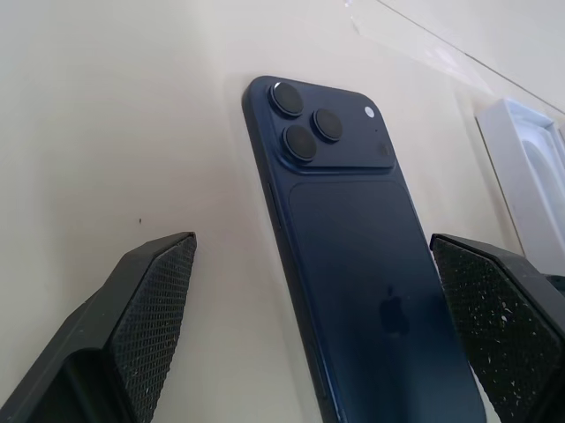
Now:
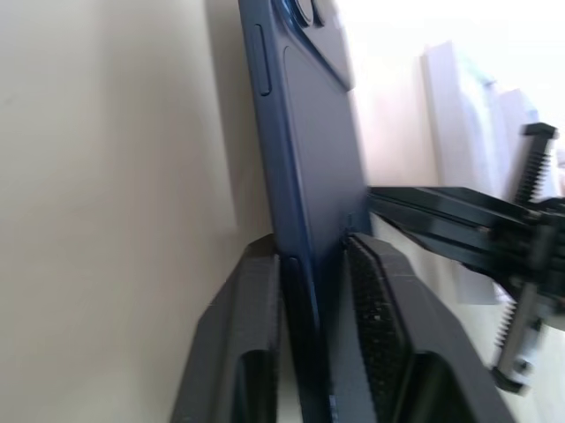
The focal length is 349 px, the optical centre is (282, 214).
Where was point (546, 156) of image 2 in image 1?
out of view
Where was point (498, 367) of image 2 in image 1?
out of view
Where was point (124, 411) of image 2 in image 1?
out of view
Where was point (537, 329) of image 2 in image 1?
out of view
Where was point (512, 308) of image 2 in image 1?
out of view
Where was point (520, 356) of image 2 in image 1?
out of view
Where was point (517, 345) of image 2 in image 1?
out of view
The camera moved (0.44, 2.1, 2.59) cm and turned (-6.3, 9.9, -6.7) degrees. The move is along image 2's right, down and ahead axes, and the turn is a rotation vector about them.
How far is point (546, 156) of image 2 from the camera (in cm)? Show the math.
Match in image 1: out of view, so can't triangulate
Depth by eye ≈ 16.6 cm
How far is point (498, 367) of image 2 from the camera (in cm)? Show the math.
Match in image 1: out of view, so can't triangulate
Depth by eye ≈ 14.6 cm
